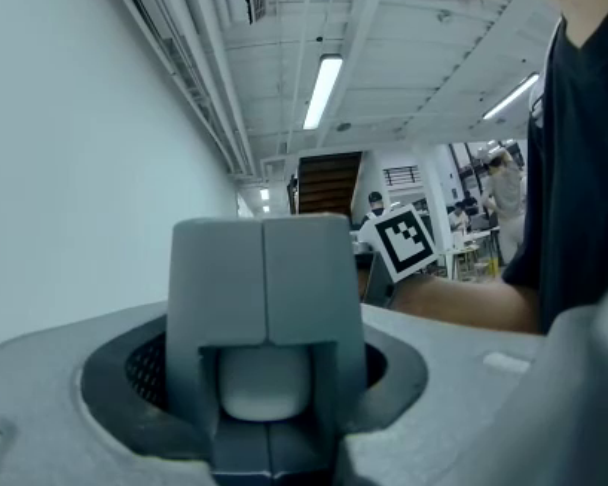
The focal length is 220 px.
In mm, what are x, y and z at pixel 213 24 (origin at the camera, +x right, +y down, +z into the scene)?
(-508, -1328, 877)

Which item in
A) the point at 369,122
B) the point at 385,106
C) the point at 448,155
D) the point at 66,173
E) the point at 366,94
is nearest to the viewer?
the point at 66,173

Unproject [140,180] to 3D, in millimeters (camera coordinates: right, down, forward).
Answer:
(-929, -320, 1030)

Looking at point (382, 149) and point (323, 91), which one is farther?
point (382, 149)

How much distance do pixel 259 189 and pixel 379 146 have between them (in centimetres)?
237.7

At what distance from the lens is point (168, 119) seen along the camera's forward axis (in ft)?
4.451

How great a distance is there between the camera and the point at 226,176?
351.5 cm

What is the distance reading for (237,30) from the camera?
4.064ft

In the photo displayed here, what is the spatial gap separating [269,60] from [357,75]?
1.065 metres

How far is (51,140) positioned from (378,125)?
4.116m

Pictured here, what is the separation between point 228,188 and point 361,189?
260.5 cm

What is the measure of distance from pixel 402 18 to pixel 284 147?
8.405ft

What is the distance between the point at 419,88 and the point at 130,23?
3375 millimetres

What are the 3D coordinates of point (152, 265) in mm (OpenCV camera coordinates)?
(-877, 174, 1161)

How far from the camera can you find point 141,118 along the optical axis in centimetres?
98.9

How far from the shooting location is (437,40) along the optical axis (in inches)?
65.43

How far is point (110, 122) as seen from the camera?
71.5cm

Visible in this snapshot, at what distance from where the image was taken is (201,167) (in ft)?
7.233

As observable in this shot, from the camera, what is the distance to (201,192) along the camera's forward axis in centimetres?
217.9

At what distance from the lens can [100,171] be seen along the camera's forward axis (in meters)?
0.695

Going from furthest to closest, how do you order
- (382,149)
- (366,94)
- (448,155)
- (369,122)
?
1. (448,155)
2. (382,149)
3. (369,122)
4. (366,94)

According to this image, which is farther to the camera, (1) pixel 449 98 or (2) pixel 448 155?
(2) pixel 448 155

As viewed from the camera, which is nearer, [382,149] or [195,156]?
[195,156]
